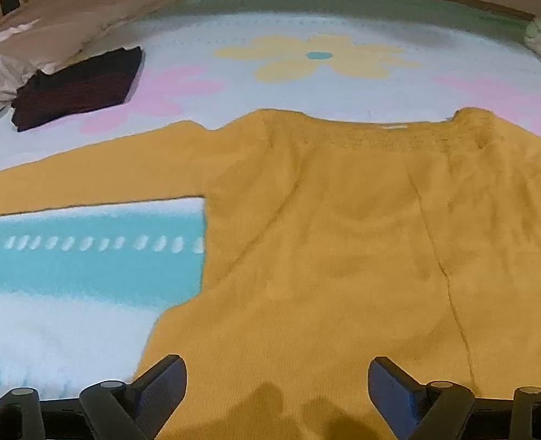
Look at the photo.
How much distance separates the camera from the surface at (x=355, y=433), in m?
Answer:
0.184 meters
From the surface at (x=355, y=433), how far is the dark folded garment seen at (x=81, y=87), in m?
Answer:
0.594 meters
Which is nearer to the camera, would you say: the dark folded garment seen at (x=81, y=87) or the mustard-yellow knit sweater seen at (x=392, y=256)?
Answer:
the mustard-yellow knit sweater
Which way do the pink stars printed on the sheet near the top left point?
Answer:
The pink shapes printed on the sheet there are flower petals, not stars.
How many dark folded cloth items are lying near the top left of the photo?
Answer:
one
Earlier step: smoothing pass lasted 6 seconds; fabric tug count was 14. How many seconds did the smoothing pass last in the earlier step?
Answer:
The smoothing pass lasted 6 seconds.
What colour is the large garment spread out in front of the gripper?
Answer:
mustard yellow
